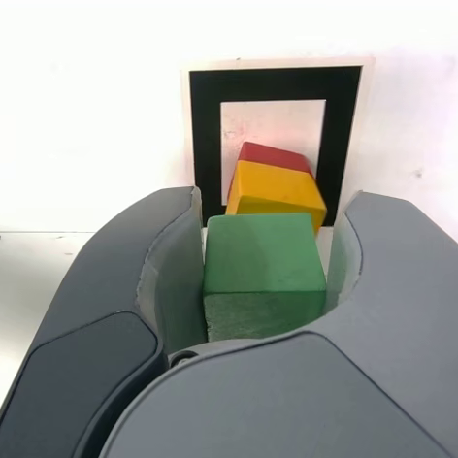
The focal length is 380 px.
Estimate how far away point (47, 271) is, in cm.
30.4
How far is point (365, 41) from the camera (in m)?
0.204
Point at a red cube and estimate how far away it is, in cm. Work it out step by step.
Pixel: (275, 157)
Opposite edges: (240, 150), (310, 165)
Size in the image = sqrt((310 - 240)^2 + (165 - 150)^2) = 72 px
True size: about 4.4 cm
Depth = focal length * true size / size in the image = 380 * 4.4 / 72 = 23.2 cm
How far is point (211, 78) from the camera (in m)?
0.219
